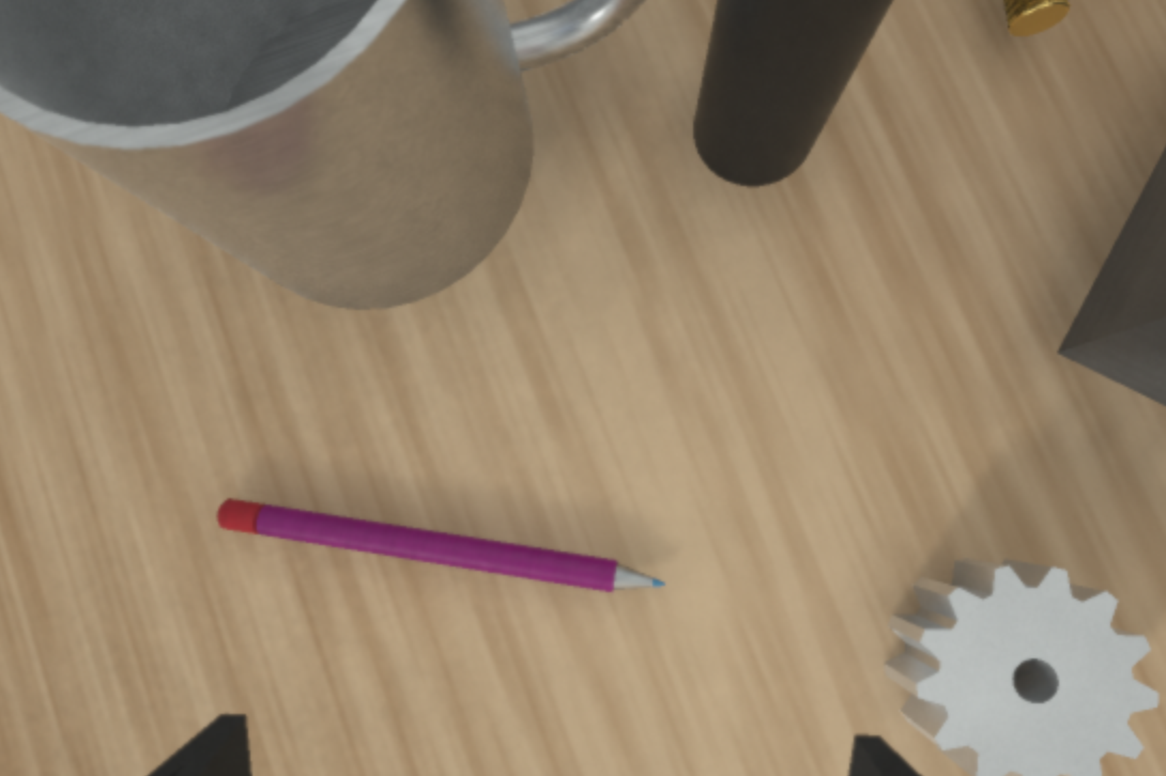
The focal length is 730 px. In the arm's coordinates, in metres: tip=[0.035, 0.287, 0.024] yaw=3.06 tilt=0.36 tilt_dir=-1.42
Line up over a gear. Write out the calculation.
Gear: pixel (1053, 687)
Spot straight below the gripper: (569, 683)
Offset right in the picture ~ 0.096 m
Offset up in the picture ~ 0.008 m
Picture right, in the arm's axes = (cos(yaw), sin(yaw)) = (cos(3.06), sin(3.06)) = (-0.997, 0.082)
Picture up, in the arm's axes = (-sin(yaw), cos(yaw)) = (-0.082, -0.997)
Move = offset right * picture right + offset up * picture up = 0.096 * (-0.997, 0.082) + 0.008 * (-0.082, -0.997) = (-0.096, 0.000) m
Target = tip + move = (0.035, 0.287) + (-0.096, 0.000) = (-0.061, 0.287) m
Distance to move = sqrt((-0.096)**2 + 0.000**2) = 0.096 m
Already lined up (within 0.02 m)? 0.096 >= 0.02, so no
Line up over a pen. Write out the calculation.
Pen: pixel (431, 546)
Spot straight below the gripper: (569, 683)
Offset right in the picture ~ -0.033 m
Offset up in the picture ~ 0.030 m
Picture right, in the arm's axes = (cos(yaw), sin(yaw)) = (cos(3.06), sin(3.06)) = (-0.997, 0.082)
Picture up, in the arm's axes = (-sin(yaw), cos(yaw)) = (-0.082, -0.997)
Move = offset right * picture right + offset up * picture up = -0.033 * (-0.997, 0.082) + 0.030 * (-0.082, -0.997) = (0.030, -0.033) m
Target = tip + move = (0.035, 0.287) + (0.030, -0.033) = (0.065, 0.254) m
Distance to move = sqrt(0.030**2 + (-0.033)**2) = 0.045 m
Already lined up (within 0.02 m)? 0.045 >= 0.02, so no
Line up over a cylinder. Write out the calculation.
Cylinder: pixel (792, 33)
Spot straight below the gripper: (569, 683)
Offset right in the picture ~ 0.036 m
Offset up in the picture ~ 0.118 m
Picture right, in the arm's axes = (cos(yaw), sin(yaw)) = (cos(3.06), sin(3.06)) = (-0.997, 0.082)
Picture up, in the arm's axes = (-sin(yaw), cos(yaw)) = (-0.082, -0.997)
Move = offset right * picture right + offset up * picture up = 0.036 * (-0.997, 0.082) + 0.118 * (-0.082, -0.997) = (-0.046, -0.115) m
Target = tip + move = (0.035, 0.287) + (-0.046, -0.115) = (-0.011, 0.172) m
Distance to move = sqrt((-0.046)**2 + (-0.115)**2) = 0.124 m
Already lined up (within 0.02 m)? 0.124 >= 0.02, so no
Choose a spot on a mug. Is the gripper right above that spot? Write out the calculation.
Mug: pixel (238, 20)
Spot straight below the gripper: (569, 683)
Offset right in the picture ~ -0.083 m
Offset up in the picture ~ 0.154 m
Picture right, in the arm's axes = (cos(yaw), sin(yaw)) = (cos(3.06), sin(3.06)) = (-0.997, 0.082)
Picture up, in the arm's axes = (-sin(yaw), cos(yaw)) = (-0.082, -0.997)
Move = offset right * picture right + offset up * picture up = -0.083 * (-0.997, 0.082) + 0.154 * (-0.082, -0.997) = (0.070, -0.160) m
Target = tip + move = (0.035, 0.287) + (0.070, -0.160) = (0.105, 0.127) m
Distance to move = sqrt(0.070**2 + (-0.160)**2) = 0.175 m
Lined up (within 0.02 m)? 0.175 >= 0.02, so no
